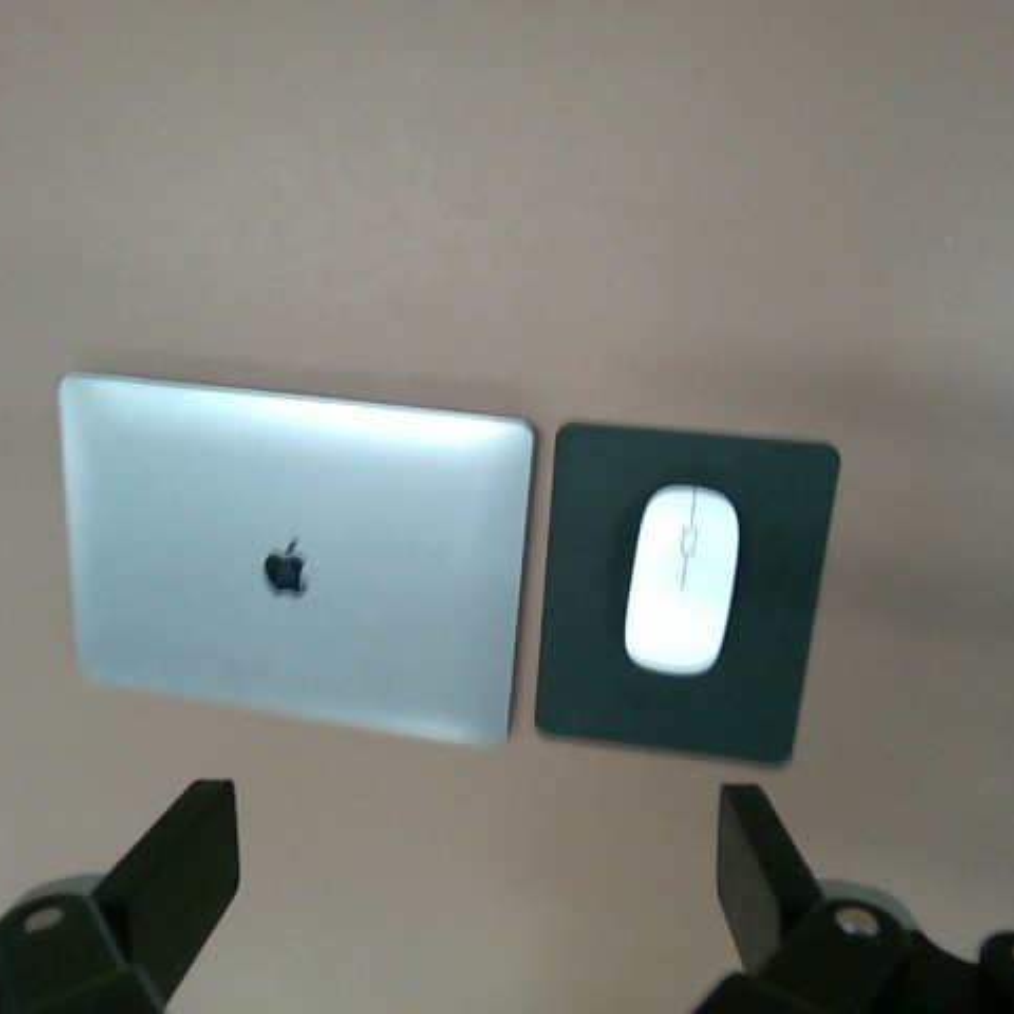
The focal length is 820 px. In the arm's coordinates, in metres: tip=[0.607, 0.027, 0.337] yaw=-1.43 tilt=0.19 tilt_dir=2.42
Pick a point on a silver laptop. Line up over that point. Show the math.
Silver laptop: at (294, 554)
Going straight down, the gripper lands at: (590, 502)
Error right in the picture ~ -0.186 m
Error up in the picture ~ -0.033 m
Picture right, in the arm's axes = (cos(yaw), sin(yaw)) = (cos(-1.43), sin(-1.43)) = (0.140, -0.990)
Picture up, in the arm's axes = (-sin(yaw), cos(yaw)) = (0.990, 0.140)
Move = error right * picture right + error up * picture up = -0.186 * (0.140, -0.990) + (-0.033) * (0.990, 0.140) = (-0.059, 0.180) m
Target = tip + move = (0.607, 0.027) + (-0.059, 0.180) = (0.548, 0.207) m
Length of the move = sqrt((-0.059)**2 + 0.180**2) = 0.189 m
Lined up already (within 0.02 m)? 0.189 >= 0.02, so no
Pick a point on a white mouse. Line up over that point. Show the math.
White mouse: at (683, 575)
Going straight down, the gripper lands at: (590, 502)
Error right in the picture ~ 0.056 m
Error up in the picture ~ -0.041 m
Picture right, in the arm's axes = (cos(yaw), sin(yaw)) = (cos(-1.43), sin(-1.43)) = (0.140, -0.990)
Picture up, in the arm's axes = (-sin(yaw), cos(yaw)) = (0.990, 0.140)
Move = error right * picture right + error up * picture up = 0.056 * (0.140, -0.990) + (-0.041) * (0.990, 0.140) = (-0.033, -0.061) m
Target = tip + move = (0.607, 0.027) + (-0.033, -0.061) = (0.574, -0.034) m
Length of the move = sqrt((-0.033)**2 + (-0.061)**2) = 0.069 m
Lined up already (within 0.02 m)? 0.069 >= 0.02, so no
